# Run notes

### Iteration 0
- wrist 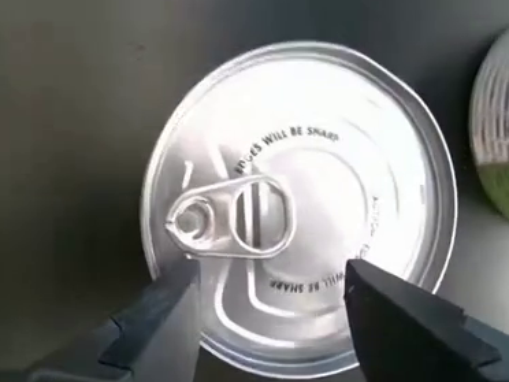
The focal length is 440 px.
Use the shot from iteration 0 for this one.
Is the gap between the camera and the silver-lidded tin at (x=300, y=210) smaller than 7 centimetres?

Nope


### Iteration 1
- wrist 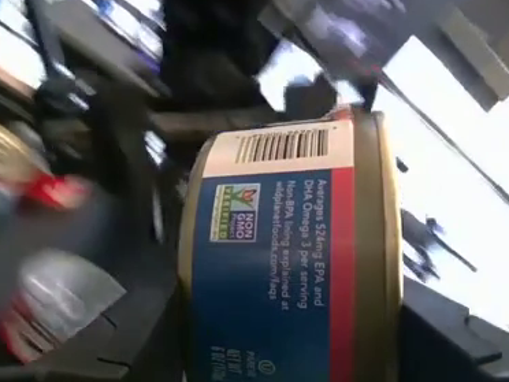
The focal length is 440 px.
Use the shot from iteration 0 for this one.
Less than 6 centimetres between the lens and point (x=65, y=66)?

Nope

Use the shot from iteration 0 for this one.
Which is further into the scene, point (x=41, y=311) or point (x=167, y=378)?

Point (x=41, y=311)


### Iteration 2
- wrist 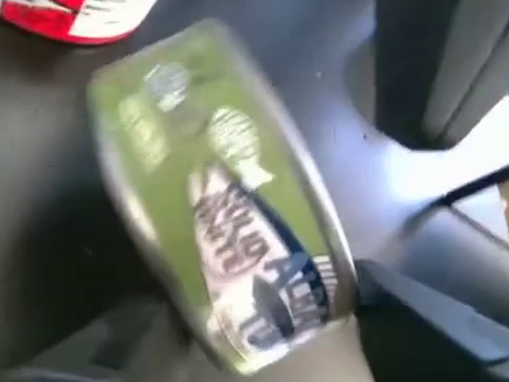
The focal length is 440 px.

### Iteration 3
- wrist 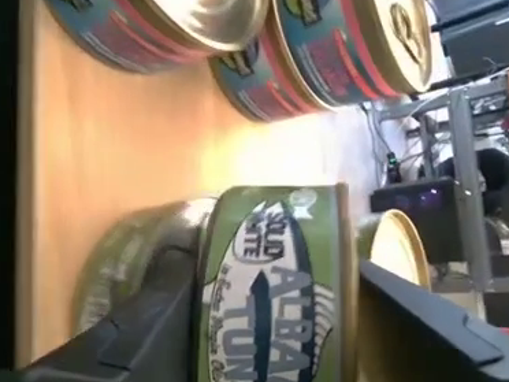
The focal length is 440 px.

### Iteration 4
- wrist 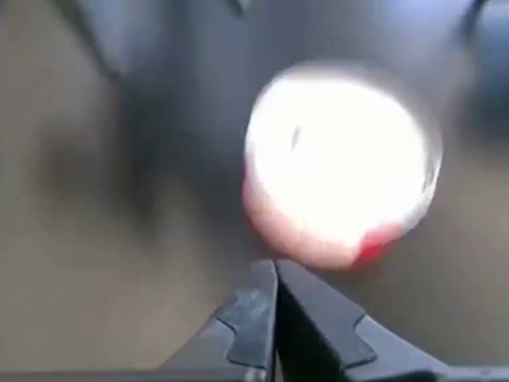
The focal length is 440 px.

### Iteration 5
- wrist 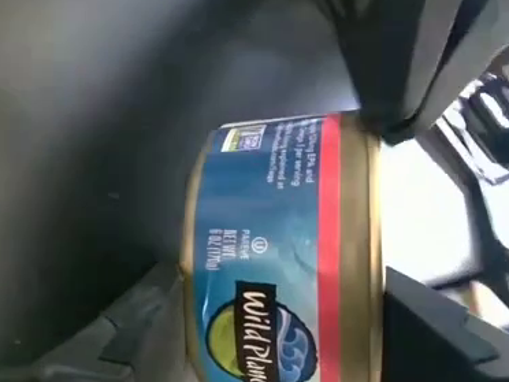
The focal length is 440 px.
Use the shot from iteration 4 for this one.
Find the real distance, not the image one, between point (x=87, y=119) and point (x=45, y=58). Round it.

5 centimetres

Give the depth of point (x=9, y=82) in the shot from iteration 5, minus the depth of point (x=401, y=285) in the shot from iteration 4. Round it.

-6 centimetres

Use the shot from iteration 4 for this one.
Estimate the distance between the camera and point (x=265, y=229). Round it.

20 centimetres

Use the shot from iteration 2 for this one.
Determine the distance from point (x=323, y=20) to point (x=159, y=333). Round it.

26 centimetres

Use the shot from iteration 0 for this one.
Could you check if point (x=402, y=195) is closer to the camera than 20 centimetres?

Yep

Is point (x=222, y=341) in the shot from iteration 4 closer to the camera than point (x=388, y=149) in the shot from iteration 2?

Yep

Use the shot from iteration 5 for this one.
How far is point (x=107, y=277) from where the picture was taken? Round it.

14 centimetres

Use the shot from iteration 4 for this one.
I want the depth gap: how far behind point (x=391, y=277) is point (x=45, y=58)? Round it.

5 centimetres

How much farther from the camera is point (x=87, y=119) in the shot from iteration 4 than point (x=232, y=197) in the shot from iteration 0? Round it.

12 centimetres

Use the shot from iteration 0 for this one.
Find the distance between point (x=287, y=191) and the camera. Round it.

11 centimetres

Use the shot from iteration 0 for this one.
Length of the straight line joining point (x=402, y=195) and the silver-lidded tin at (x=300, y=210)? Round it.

3 centimetres

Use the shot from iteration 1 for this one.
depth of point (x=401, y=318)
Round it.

8 centimetres

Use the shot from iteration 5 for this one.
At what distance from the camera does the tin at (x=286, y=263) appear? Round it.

9 centimetres

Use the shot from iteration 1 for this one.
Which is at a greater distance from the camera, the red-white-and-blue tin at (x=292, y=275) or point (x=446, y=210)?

Point (x=446, y=210)

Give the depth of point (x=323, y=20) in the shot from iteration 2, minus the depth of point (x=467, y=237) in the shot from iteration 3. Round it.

-222 centimetres

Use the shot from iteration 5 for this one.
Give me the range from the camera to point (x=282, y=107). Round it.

27 centimetres

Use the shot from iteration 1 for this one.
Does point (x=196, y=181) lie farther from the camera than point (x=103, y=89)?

Nope

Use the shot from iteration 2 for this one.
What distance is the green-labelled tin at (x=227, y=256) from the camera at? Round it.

8 centimetres

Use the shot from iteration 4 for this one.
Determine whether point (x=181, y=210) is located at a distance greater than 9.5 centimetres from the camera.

Yep

